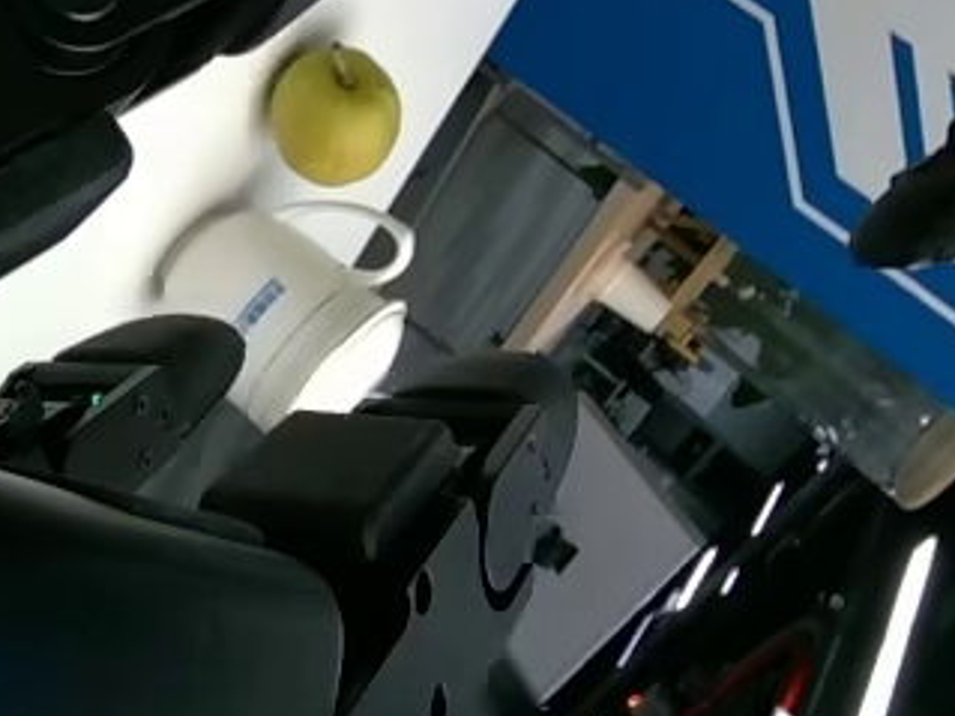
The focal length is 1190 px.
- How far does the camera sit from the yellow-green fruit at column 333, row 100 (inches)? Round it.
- 22 in from the camera.
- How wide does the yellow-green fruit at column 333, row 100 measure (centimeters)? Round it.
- 6 cm or so.
